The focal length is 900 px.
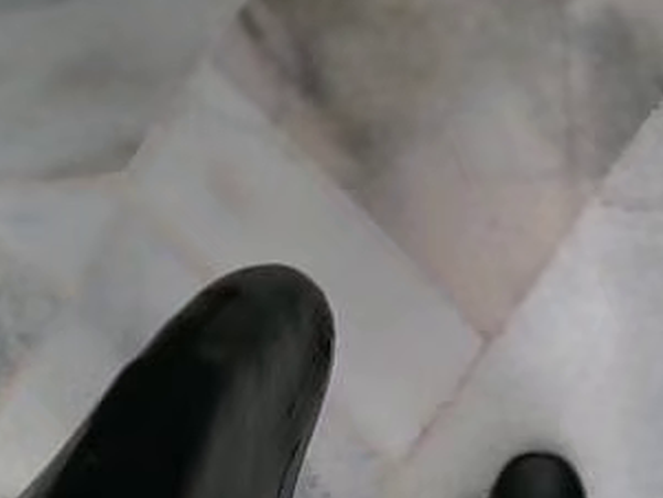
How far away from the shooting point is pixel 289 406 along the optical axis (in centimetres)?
9.0

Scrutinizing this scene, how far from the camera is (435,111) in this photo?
0.665m

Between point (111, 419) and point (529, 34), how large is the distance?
2.070 ft

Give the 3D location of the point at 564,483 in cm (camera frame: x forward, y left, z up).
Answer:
(59.4, -16.2, -16.3)

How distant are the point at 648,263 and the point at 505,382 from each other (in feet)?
0.441

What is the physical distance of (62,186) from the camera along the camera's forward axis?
728 millimetres

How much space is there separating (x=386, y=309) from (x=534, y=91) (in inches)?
7.70

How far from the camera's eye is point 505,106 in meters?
0.652

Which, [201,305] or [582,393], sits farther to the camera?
[582,393]

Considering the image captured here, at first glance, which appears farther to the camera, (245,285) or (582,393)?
(582,393)

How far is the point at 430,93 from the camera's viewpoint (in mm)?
667

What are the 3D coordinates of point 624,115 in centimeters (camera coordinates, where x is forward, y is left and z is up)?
(63.0, -21.4, 9.8)

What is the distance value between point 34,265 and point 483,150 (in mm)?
360

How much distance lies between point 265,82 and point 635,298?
12.76 inches

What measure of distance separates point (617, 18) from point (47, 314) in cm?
48.9

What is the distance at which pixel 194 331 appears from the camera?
84 mm

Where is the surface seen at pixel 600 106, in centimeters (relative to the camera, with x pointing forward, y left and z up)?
(63.6, -19.7, 10.5)

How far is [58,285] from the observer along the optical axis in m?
0.718

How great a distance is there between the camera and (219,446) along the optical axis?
7.0 cm

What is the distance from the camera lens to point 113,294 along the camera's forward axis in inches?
27.82

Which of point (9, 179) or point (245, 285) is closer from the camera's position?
point (245, 285)
